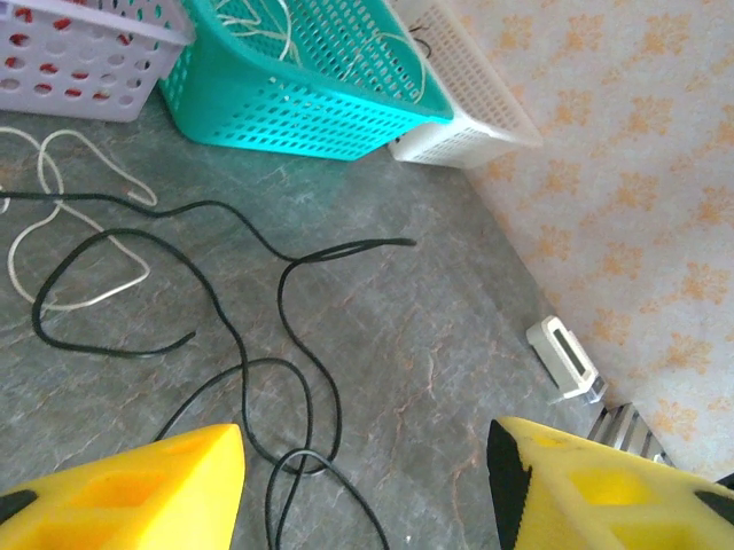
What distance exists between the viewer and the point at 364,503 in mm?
269

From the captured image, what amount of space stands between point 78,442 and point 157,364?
0.050 m

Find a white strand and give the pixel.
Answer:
[41,156]

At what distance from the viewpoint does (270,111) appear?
31.1cm

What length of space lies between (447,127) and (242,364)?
327 mm

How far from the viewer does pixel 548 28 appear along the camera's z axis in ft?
2.042

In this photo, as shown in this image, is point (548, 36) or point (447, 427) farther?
point (548, 36)

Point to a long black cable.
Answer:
(280,307)

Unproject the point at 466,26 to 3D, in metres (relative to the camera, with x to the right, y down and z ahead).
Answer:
(0.162, -0.385, 0.690)

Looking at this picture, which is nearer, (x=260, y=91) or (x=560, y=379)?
(x=260, y=91)

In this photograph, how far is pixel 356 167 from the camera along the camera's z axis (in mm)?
469

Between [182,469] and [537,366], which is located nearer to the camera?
[182,469]

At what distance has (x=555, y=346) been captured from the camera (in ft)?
1.659

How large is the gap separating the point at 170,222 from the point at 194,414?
0.401 feet

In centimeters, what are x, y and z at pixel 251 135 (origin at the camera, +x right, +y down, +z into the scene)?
(-8.3, -10.6, 34.1)

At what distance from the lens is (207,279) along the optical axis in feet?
0.920

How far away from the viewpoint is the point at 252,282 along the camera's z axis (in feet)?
0.996

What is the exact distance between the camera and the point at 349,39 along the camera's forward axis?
47.4cm

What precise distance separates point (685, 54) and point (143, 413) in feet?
2.221
